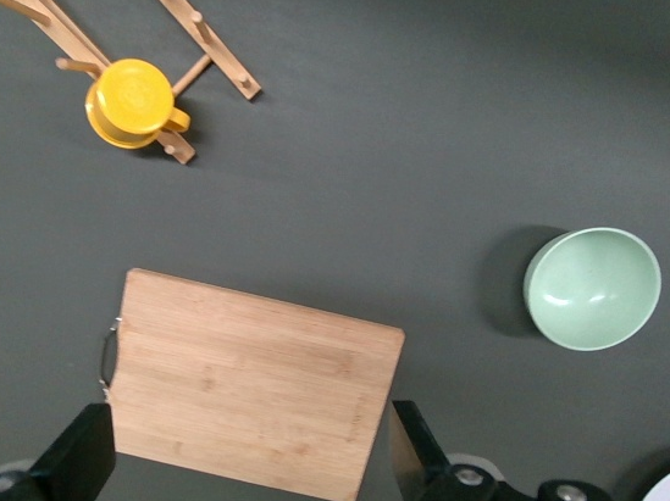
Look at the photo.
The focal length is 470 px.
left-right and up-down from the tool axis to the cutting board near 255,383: 2.3 centimeters left; 12.9 centimeters down
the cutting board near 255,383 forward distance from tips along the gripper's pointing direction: 39.5 centimeters
